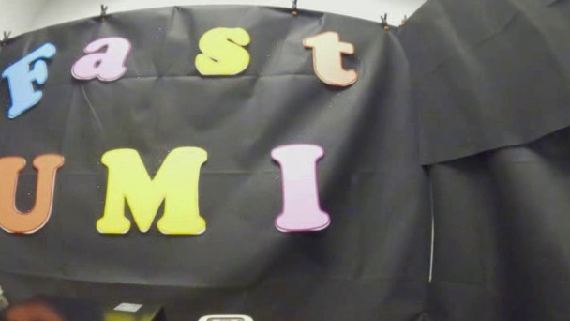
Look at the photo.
[request] how far away is the point at 152,159 from the camera in this shot
I need it in metres. Use a full sentence.
[reply] Relative to the camera, the point at 152,159 sits at a depth of 0.900 meters.
[request] Which is farther from the spot the photo was taken from, the point at 91,68 or the point at 52,239? Use a full sentence.
[reply] From the camera's viewpoint, the farther of the point at 91,68 and the point at 52,239 is the point at 91,68.
[request] If I'm looking through this camera, how far away is the point at 336,119, in metres? Use a full sentence.
[reply] The point at 336,119 is at a depth of 0.997 meters.
[request] Range to the point at 304,228, in metres? Use a full sentence.
[reply] From the lens, the point at 304,228 is about 0.892 meters away.
[request] How far back from the lens is the point at 67,105, in metres? Use a full sentence.
[reply] In camera coordinates, the point at 67,105 has a depth of 0.929 meters.
[request] Depth estimate for the point at 22,148, please. I need it in metres. Use a full sentence.
[reply] The distance between the camera and the point at 22,148 comes out to 0.808 meters.
